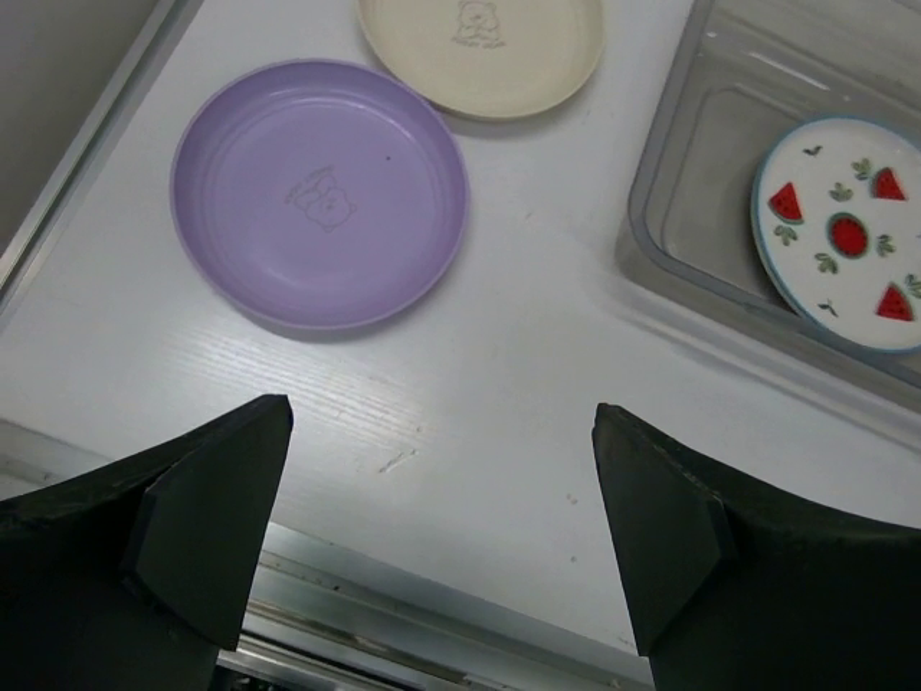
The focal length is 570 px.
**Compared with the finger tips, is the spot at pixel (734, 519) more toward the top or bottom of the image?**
Bottom

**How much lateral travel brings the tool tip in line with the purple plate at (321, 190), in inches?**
Left by 3.8 in

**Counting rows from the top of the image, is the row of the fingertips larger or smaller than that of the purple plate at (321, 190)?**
Larger

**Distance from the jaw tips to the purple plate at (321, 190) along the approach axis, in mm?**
Roughly 263 mm

